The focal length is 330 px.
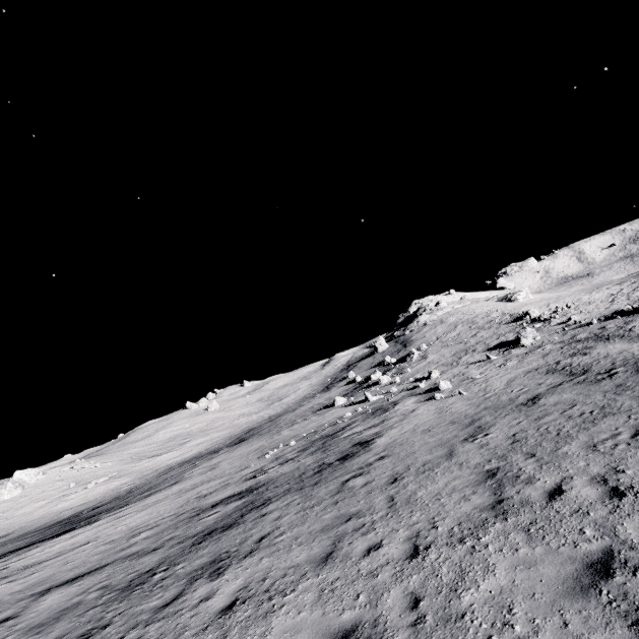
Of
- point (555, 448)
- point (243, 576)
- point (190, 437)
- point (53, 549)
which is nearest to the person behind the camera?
point (243, 576)

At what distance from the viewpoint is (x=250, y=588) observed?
7.36 metres

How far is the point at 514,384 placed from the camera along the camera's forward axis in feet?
60.0

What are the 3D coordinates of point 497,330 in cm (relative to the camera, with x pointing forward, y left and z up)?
(4497, -2465, -170)

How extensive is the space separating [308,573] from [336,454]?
9645 millimetres

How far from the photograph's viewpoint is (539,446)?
947 cm

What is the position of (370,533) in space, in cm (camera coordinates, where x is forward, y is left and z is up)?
(793, -125, -528)

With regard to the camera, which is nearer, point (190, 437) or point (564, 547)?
point (564, 547)

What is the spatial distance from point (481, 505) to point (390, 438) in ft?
29.0

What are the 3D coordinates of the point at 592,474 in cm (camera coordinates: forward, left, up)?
(716, -606, -347)

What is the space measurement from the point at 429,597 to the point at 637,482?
4.83 m

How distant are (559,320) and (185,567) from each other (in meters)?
41.9

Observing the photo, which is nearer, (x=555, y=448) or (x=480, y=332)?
(x=555, y=448)

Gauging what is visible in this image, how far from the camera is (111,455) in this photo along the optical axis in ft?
191

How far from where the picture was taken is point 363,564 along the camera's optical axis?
6.83 metres

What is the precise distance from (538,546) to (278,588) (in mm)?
5252

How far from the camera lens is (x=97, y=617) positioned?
8.43 metres

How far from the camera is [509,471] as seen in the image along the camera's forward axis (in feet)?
28.2

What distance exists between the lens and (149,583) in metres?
9.34

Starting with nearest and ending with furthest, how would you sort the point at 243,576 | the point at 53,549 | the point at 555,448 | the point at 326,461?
the point at 243,576 < the point at 555,448 < the point at 326,461 < the point at 53,549

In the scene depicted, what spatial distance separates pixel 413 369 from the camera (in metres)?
43.5

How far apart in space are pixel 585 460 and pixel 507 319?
4787cm

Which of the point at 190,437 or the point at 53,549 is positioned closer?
the point at 53,549
